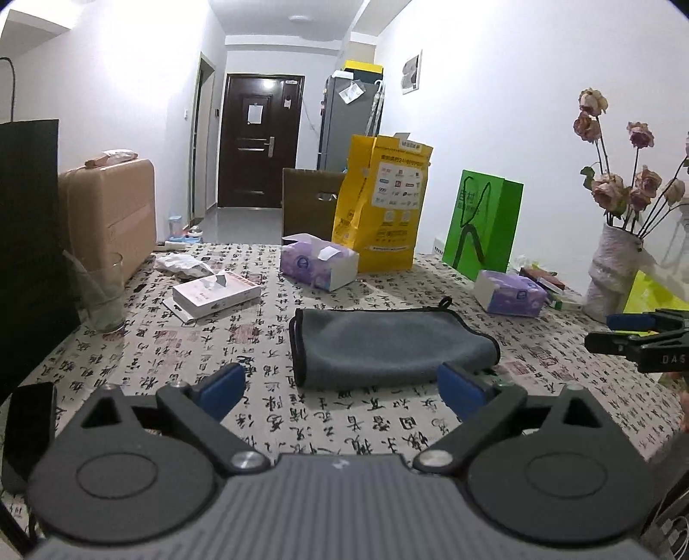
Operator: If the camera turned away from the flat pink box at pixel (215, 293) by mistake, from which edge of the view would the flat pink box at pixel (215, 293) leave, left or right?
Robot: left
Operator: Suppose the yellow bag at pixel (383, 216) exactly fills one box and the tissue box at pixel (319, 263) exactly fills another. Which box holds the tissue box at pixel (319, 263), the smaller box or the bigger box?
Robot: the smaller box
